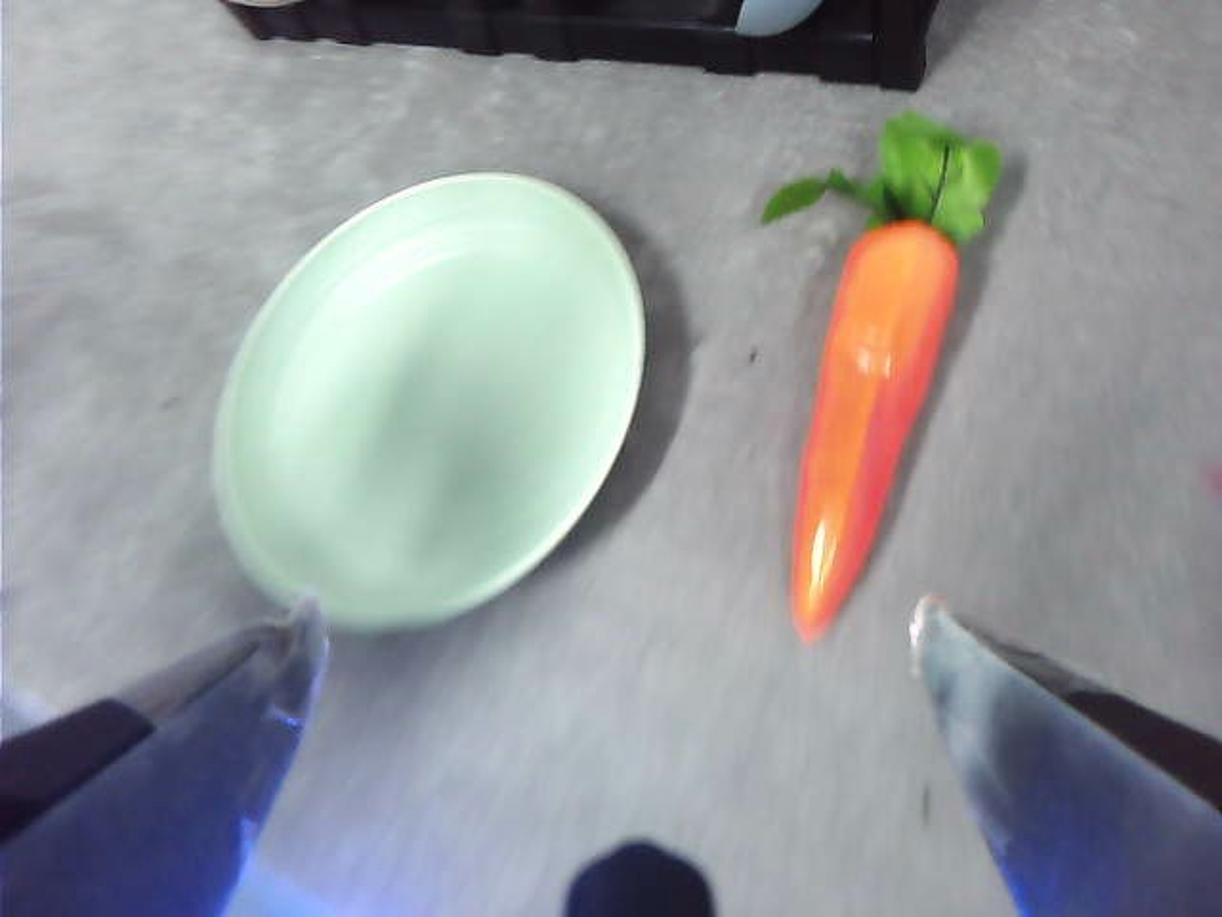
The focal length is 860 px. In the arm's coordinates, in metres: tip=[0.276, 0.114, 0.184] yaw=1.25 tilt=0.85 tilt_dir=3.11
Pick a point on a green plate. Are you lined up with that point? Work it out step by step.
Green plate: at (430, 396)
Spot straight below the gripper: (781, 745)
Offset right in the image ≈ -0.144 m
Offset up in the image ≈ 0.149 m
Image right, in the arm's axes = (cos(yaw), sin(yaw)) = (cos(1.25), sin(1.25)) = (0.315, 0.949)
Image up, in the arm's axes = (-sin(yaw), cos(yaw)) = (-0.949, 0.315)
Move = offset right × image right + offset up × image up = -0.144 × (0.315, 0.949) + 0.149 × (-0.949, 0.315) = (-0.187, -0.090) m
New position = tip + move = (0.276, 0.114) + (-0.187, -0.090) = (0.089, 0.024) m
Distance to move = √((-0.187)² + (-0.090)²) = 0.208 m
Lined up (within 0.02 m)? 0.208 ≥ 0.02, so no
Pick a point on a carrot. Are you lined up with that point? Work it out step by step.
Carrot: at (927, 199)
Spot straight below the gripper: (781, 745)
Offset right in the image ≈ 0.068 m
Offset up in the image ≈ 0.177 m
Image right, in the arm's axes = (cos(yaw), sin(yaw)) = (cos(1.25), sin(1.25)) = (0.315, 0.949)
Image up, in the arm's axes = (-sin(yaw), cos(yaw)) = (-0.949, 0.315)
Move = offset right × image right + offset up × image up = 0.068 × (0.315, 0.949) + 0.177 × (-0.949, 0.315) = (-0.147, 0.120) m
New position = tip + move = (0.276, 0.114) + (-0.147, 0.120) = (0.129, 0.234) m
Distance to move = √((-0.147)² + 0.120²) = 0.190 m
Lined up (within 0.02 m)? 0.190 ≥ 0.02, so no
